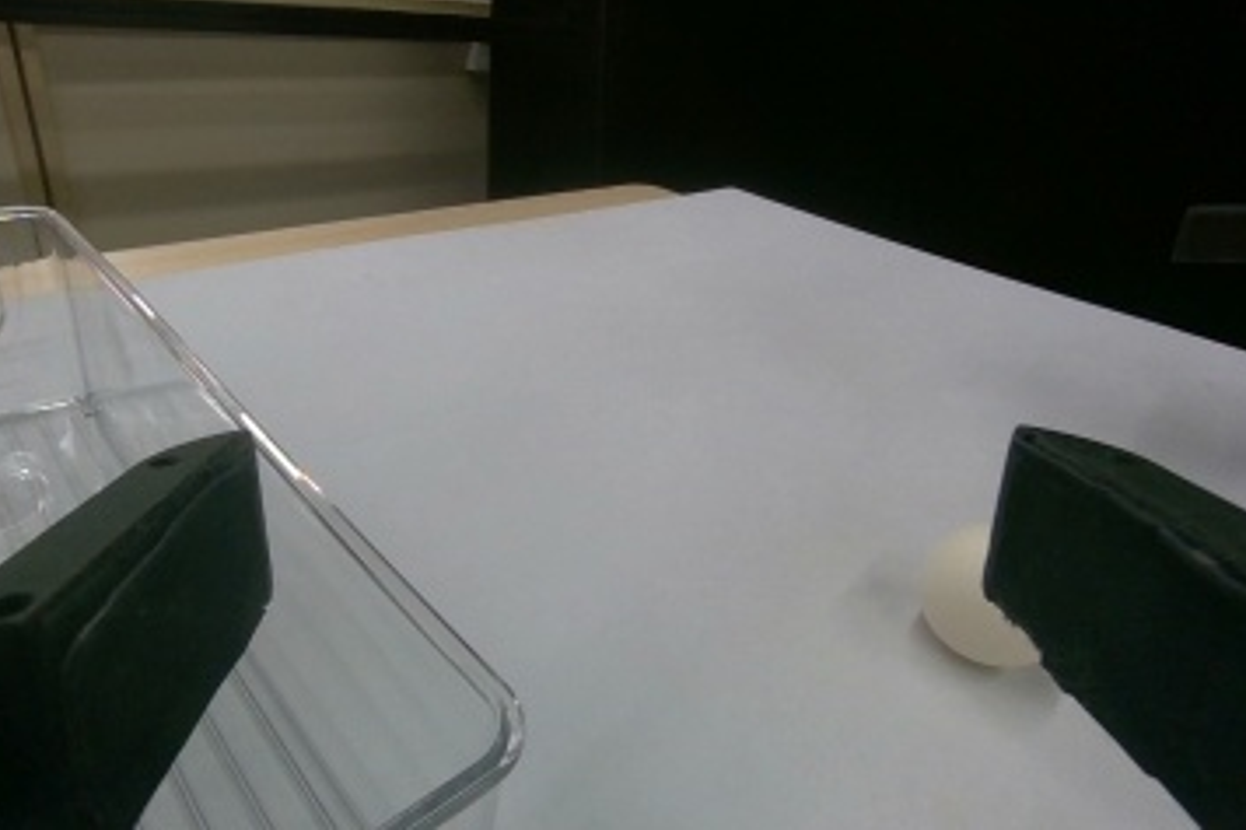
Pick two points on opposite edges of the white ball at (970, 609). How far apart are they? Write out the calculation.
Real size ≈ 3.4 cm
Edges: (945, 543), (992, 664)
Size in pixels = √((992 - 945)² + (664 - 543)²) = 130 px
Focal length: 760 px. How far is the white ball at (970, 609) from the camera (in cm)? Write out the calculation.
Distance = focal length · real size / size in pixels = 760 · 3.4 / 130 = 19.9 cm
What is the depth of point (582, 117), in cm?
135.2
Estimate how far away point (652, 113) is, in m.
1.269
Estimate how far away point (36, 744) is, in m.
0.052
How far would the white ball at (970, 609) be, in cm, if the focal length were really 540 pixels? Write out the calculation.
Distance = focal length · real size / size in pixels = 540 · 3.4 / 130 = 14.1 cm
